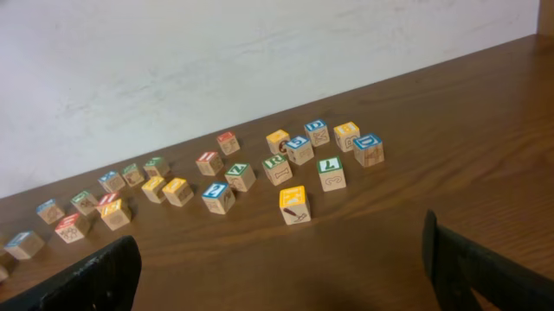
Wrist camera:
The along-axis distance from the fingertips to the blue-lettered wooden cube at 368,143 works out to 0.273 metres.
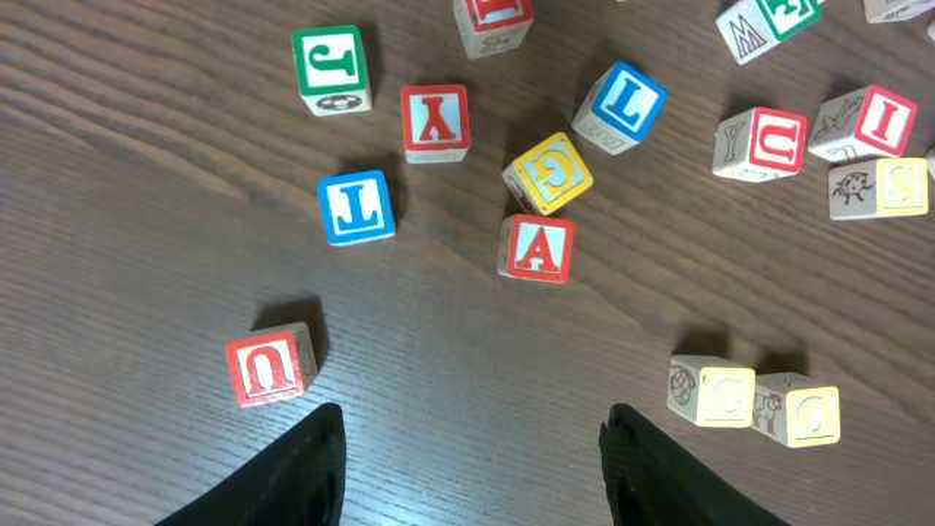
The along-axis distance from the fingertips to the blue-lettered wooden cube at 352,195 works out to 0.136 metres.
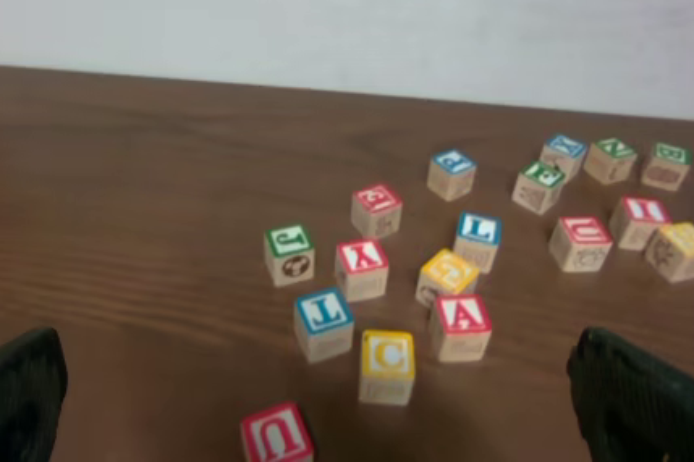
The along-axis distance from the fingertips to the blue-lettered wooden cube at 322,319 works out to 0.181 metres.
